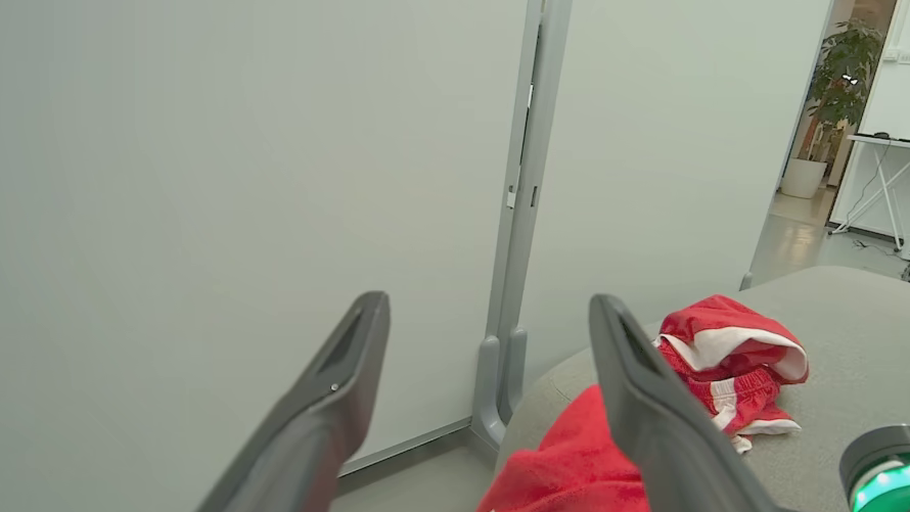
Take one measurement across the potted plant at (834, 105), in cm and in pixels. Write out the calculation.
Actual span ≈ 129.8 cm
Opposite edges: (807, 197), (859, 21)
Span in the image = sqrt((859 - 807)^2 + (197 - 21)^2) = 184 px
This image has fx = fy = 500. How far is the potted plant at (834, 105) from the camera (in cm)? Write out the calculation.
Depth = focal length * actual span / span in the image = 500 * 129.8 / 184 = 352.7 cm
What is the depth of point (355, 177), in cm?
60.8
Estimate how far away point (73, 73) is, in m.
0.407
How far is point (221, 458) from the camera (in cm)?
61.3
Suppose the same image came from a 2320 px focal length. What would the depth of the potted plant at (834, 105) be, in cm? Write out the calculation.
Depth = focal length * actual span / span in the image = 2320 * 129.8 / 184 = 1636.6 cm
